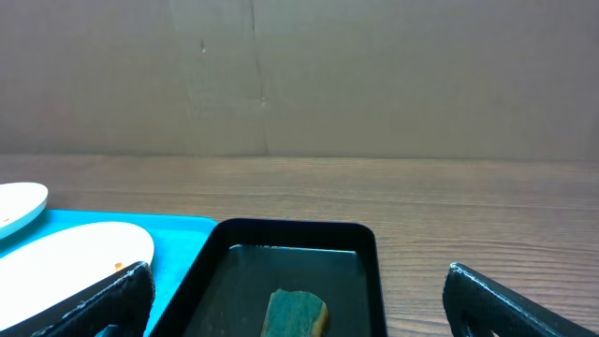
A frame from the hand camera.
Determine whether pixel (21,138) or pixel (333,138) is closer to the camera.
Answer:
Pixel (333,138)
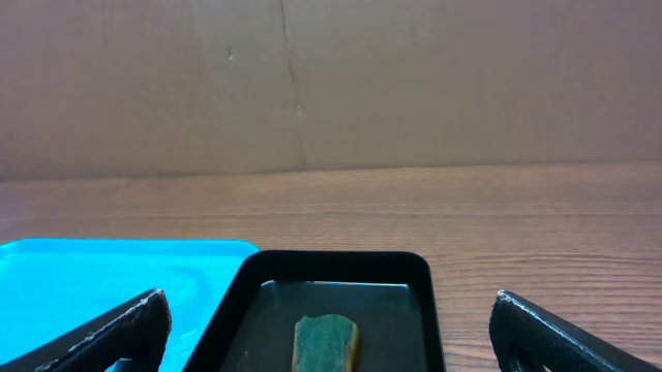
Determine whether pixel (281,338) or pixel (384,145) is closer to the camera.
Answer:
Pixel (281,338)
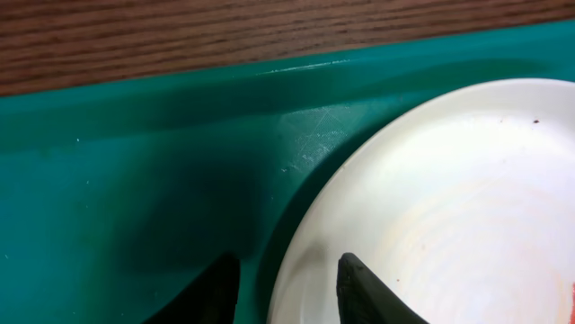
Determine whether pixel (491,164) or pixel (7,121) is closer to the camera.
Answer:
Pixel (7,121)
